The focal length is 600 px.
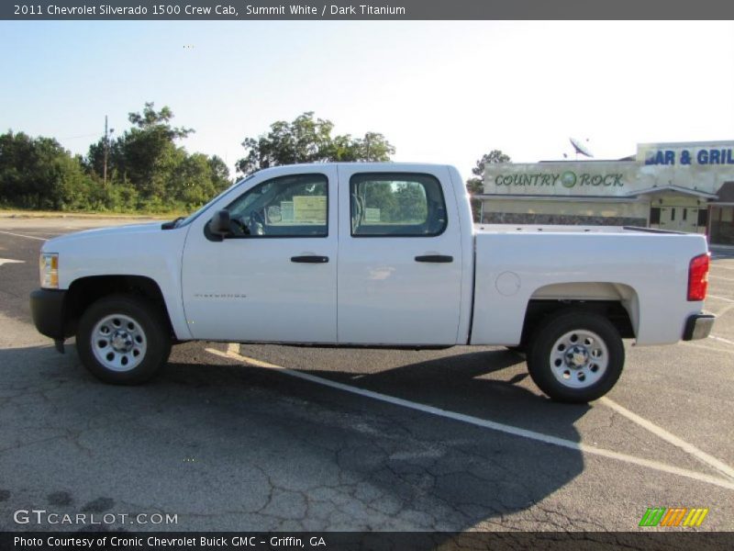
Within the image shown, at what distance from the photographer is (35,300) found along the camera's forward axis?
539 cm

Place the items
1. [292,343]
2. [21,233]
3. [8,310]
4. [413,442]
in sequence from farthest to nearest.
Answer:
[21,233] > [8,310] > [292,343] > [413,442]

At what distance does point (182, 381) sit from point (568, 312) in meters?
3.62

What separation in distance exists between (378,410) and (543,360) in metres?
1.50

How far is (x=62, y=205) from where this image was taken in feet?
158

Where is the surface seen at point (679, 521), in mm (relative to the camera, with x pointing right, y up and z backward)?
(1807, -1420, -3447)

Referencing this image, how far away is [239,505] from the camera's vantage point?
3.44 metres

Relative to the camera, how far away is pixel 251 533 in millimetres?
3178

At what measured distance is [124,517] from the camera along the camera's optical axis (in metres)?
3.29

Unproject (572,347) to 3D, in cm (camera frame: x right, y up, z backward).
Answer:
(182, -63, -525)

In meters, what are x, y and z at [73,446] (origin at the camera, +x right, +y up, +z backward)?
(-2.03, -1.19, -4.13)

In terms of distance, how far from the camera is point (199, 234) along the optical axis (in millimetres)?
5207

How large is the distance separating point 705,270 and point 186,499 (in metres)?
4.42

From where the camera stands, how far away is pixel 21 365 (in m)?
6.01

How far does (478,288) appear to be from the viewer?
504cm

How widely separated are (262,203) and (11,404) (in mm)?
2655

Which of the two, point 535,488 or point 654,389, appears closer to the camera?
point 535,488

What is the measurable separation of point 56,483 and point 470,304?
327 cm

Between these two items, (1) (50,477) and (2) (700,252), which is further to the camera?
(2) (700,252)

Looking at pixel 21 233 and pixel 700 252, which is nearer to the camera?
pixel 700 252

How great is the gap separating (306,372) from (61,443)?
2.44 metres

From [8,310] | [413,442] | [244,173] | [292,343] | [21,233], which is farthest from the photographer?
[244,173]

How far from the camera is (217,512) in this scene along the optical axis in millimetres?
3350
